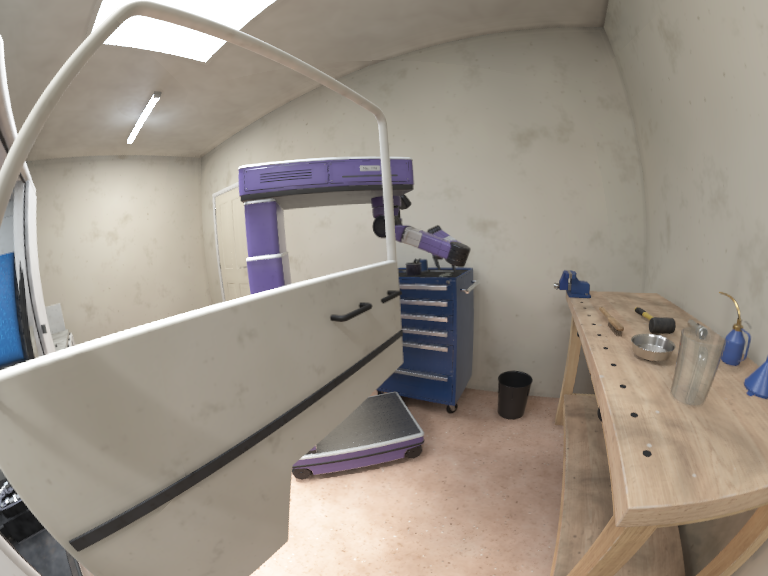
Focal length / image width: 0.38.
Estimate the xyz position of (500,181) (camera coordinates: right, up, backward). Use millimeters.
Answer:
(792, 724, -1771)

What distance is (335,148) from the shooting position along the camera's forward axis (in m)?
2.372

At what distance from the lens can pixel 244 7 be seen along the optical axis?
40.17 inches

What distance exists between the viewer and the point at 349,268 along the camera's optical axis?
8.314ft

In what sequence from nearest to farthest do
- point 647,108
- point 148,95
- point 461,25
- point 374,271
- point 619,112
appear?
1. point 374,271
2. point 647,108
3. point 619,112
4. point 461,25
5. point 148,95

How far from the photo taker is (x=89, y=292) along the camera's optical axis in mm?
2314

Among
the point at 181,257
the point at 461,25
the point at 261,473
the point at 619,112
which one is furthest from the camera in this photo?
the point at 181,257

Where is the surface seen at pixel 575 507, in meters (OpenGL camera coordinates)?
(0.718, -0.823, -0.694)

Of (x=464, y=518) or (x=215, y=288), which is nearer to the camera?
(x=464, y=518)

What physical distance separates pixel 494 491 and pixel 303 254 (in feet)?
8.303

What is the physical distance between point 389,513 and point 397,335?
34.93 inches

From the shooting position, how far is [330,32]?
1495mm

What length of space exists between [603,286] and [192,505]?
2.198 meters

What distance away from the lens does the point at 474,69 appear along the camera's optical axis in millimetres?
1645

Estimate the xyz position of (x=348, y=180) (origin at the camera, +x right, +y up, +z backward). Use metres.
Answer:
(-0.145, 0.440, -1.125)

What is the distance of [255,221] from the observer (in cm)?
107.8

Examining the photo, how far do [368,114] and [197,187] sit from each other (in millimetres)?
3158

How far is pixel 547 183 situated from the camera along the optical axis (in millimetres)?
1612

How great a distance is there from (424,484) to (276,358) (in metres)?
1.197

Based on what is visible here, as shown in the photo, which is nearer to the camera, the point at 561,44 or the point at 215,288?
the point at 561,44

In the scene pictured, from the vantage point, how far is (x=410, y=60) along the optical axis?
1.855 m

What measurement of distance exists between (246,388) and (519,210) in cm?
186.4

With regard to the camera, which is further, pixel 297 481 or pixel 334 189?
pixel 297 481
